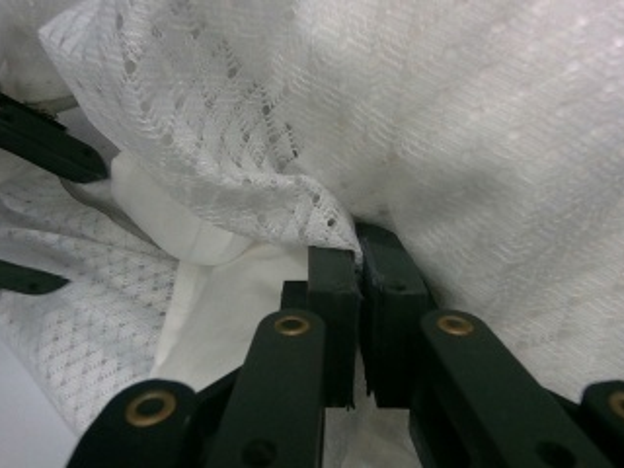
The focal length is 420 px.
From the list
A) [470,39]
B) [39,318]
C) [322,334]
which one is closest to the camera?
[322,334]

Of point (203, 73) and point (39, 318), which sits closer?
point (203, 73)

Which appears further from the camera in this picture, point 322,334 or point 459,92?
point 459,92

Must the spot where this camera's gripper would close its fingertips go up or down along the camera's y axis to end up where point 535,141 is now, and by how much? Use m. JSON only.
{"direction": "up", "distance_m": 0.029}

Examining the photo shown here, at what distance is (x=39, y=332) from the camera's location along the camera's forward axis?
0.587 ft

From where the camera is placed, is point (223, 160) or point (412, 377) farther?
point (223, 160)

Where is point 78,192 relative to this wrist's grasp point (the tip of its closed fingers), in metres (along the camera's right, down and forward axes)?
(-0.120, -0.028, 0.088)

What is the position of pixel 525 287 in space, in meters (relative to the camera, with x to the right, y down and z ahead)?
(0.045, 0.011, 0.088)

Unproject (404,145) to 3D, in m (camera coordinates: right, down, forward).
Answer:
(0.021, -0.020, 0.096)

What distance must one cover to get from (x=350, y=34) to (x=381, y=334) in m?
0.058

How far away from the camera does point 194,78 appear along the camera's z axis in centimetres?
9.9

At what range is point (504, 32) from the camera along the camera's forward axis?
9.5 centimetres

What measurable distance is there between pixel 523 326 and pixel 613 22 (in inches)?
2.69

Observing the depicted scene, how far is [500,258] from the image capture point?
8.7 centimetres

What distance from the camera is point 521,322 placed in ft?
0.299

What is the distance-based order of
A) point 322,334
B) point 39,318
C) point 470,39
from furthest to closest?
point 39,318 → point 470,39 → point 322,334

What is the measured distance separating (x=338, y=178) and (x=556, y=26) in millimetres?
58

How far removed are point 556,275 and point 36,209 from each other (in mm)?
213

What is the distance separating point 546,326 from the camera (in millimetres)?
90

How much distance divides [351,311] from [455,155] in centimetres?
3.8

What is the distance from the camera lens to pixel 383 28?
0.270ft

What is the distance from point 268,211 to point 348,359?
0.045m

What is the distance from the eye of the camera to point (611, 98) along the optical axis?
0.092m

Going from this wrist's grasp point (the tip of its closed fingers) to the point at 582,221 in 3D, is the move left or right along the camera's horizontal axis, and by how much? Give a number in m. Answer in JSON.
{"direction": "right", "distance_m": 0.044}

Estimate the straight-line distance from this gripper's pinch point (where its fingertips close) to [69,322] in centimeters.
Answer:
13.5

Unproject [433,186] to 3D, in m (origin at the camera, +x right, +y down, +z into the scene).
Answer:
(0.025, -0.010, 0.088)

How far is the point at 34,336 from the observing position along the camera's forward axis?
17.9 centimetres
